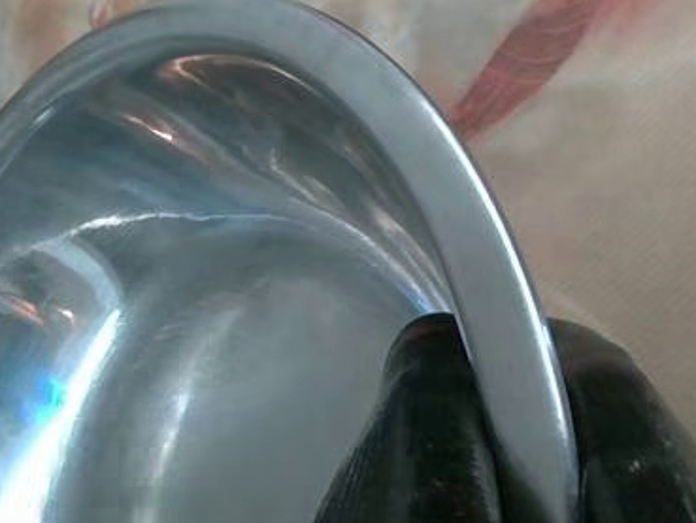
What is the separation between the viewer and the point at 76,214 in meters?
0.159

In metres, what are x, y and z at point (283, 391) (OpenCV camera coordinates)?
(-0.011, 0.024, 0.139)

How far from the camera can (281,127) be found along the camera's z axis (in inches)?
5.07

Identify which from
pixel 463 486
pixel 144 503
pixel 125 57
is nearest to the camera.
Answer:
pixel 463 486

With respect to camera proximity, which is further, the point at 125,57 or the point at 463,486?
the point at 125,57

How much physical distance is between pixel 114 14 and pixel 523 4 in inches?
6.65

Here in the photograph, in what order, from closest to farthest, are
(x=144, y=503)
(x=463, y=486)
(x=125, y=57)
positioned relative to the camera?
(x=463, y=486), (x=125, y=57), (x=144, y=503)

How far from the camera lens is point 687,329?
107 millimetres

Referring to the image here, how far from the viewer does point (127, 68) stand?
5.05 inches

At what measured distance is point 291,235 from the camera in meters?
0.142

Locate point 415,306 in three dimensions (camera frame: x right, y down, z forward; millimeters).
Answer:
(11, 8, 128)

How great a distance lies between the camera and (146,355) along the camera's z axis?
0.163 m

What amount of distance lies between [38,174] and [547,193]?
9.6 centimetres

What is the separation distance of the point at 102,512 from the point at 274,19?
0.111 metres

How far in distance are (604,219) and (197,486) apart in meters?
0.091

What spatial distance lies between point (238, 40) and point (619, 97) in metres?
0.066

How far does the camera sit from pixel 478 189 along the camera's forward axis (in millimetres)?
76

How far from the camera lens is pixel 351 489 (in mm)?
63

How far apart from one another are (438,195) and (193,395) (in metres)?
0.093

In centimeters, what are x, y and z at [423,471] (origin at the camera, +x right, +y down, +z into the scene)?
(0.6, 1.7, 6.0)

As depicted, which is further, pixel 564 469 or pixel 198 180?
pixel 198 180

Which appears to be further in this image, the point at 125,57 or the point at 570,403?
the point at 125,57

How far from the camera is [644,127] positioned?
0.407 feet
